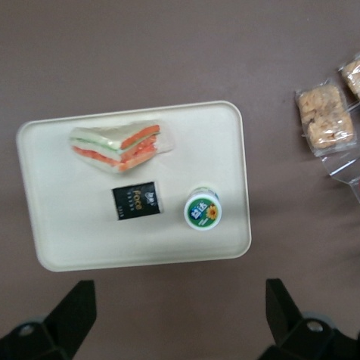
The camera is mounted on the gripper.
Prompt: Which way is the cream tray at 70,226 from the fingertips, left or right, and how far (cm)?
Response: 22.3 cm left.

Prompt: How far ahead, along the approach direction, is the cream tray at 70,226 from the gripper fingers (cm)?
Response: Around 35.1 cm forward.

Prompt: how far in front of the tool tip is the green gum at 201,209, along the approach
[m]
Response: 0.265 m along the approach axis.

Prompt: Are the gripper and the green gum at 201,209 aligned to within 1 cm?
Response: no

